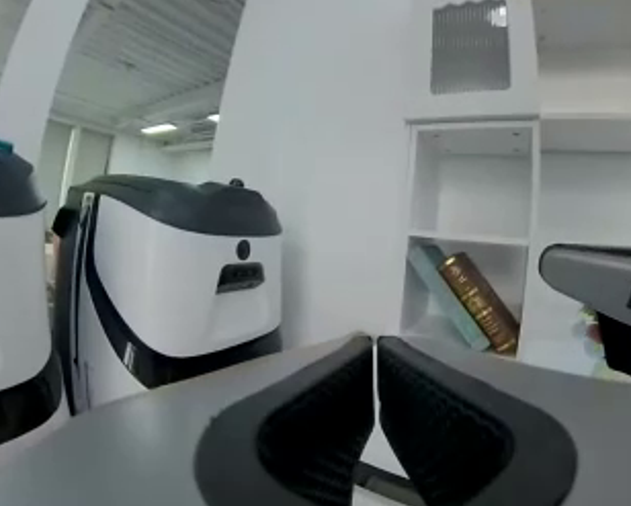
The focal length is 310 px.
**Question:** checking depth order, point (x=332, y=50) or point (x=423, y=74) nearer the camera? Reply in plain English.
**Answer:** It's point (x=423, y=74).

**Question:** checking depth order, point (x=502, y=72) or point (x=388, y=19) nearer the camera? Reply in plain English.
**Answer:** It's point (x=502, y=72).

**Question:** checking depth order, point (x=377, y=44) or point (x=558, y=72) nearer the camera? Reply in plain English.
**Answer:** It's point (x=558, y=72).

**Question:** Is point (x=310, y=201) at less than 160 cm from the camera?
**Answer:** yes

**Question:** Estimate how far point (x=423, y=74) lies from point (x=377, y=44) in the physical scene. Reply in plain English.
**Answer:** Just about 47.2 cm.

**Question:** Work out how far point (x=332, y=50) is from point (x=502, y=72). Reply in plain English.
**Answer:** roughly 77.8 cm

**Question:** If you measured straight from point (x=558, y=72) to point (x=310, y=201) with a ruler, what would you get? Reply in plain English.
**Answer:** Somewhere around 91.9 cm.

